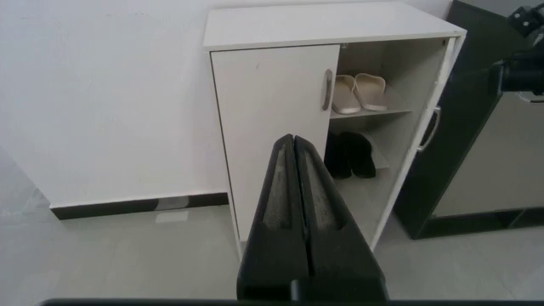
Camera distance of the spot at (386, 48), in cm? 78.6
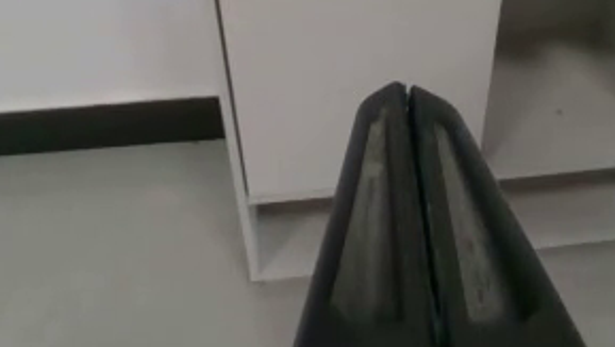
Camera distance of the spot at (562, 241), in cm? 78.1
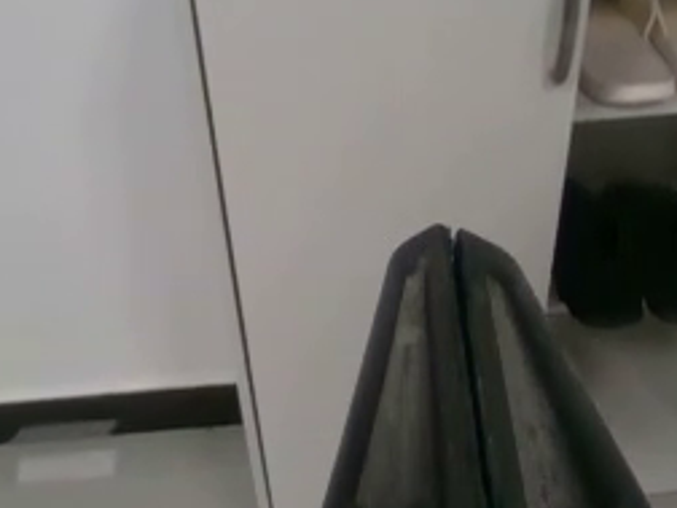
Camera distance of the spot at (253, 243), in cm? 62.1
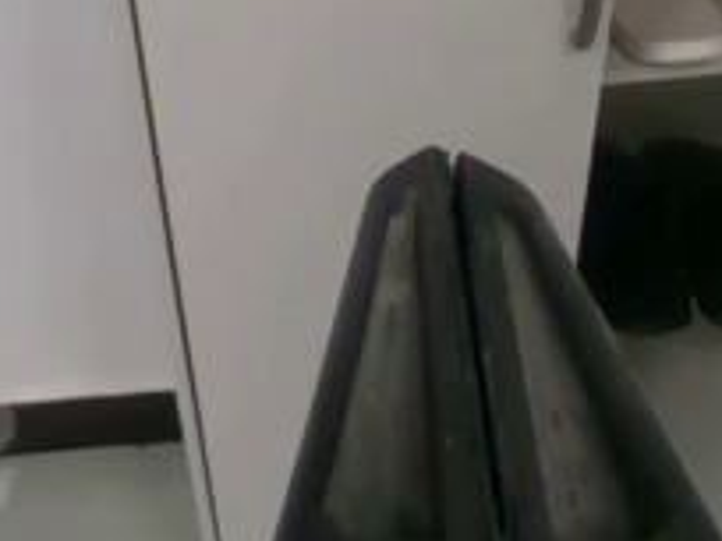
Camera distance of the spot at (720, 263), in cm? 80.6
